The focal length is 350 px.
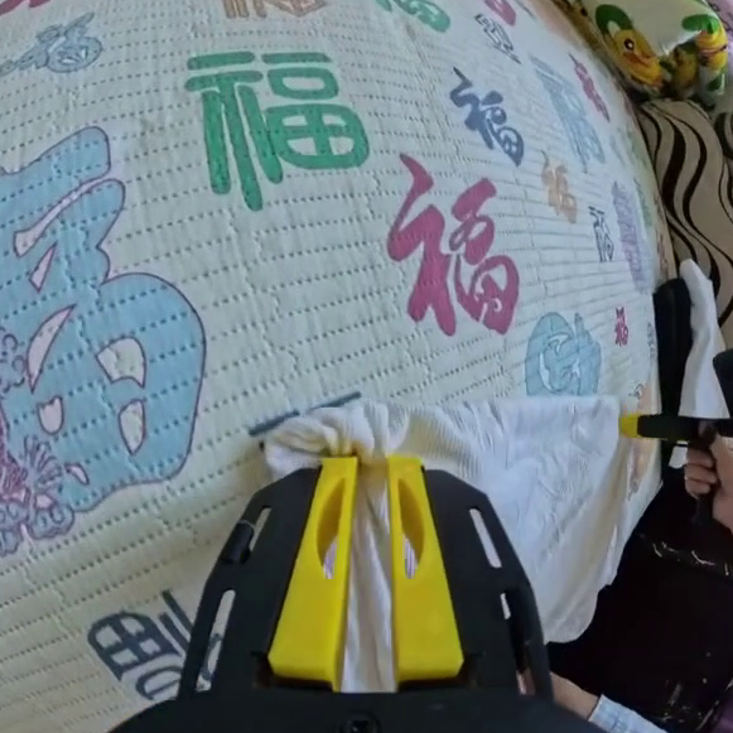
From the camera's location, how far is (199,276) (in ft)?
0.44

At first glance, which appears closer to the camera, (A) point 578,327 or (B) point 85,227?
(B) point 85,227

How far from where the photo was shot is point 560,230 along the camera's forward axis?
272 mm

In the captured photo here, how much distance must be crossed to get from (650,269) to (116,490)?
26.68 inches

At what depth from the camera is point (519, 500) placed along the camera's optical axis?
217 millimetres

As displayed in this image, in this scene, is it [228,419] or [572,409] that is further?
[572,409]

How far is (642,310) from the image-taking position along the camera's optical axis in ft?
1.34

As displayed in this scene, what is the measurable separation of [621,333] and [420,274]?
0.999 feet

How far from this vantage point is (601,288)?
12.46 inches

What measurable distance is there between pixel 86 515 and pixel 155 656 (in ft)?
0.24

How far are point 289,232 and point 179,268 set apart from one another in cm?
4.9

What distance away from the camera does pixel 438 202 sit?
19.7cm

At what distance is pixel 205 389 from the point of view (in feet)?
0.43

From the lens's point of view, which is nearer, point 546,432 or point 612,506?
point 546,432

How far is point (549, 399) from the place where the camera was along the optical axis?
23.6 cm

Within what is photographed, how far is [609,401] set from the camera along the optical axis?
11.50 inches

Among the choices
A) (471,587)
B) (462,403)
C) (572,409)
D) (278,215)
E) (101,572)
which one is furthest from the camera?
(572,409)

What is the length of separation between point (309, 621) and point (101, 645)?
0.424 ft

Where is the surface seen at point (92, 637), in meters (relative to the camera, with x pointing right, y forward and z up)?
(-0.122, 0.094, -0.108)

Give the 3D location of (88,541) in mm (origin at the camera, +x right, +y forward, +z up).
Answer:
(-111, 101, -62)

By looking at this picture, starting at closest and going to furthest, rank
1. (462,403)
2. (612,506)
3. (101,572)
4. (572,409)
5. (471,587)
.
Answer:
(471,587) → (101,572) → (462,403) → (572,409) → (612,506)

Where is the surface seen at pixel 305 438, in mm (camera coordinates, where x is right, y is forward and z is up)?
(-25, 142, -29)

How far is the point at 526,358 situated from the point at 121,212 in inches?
9.62
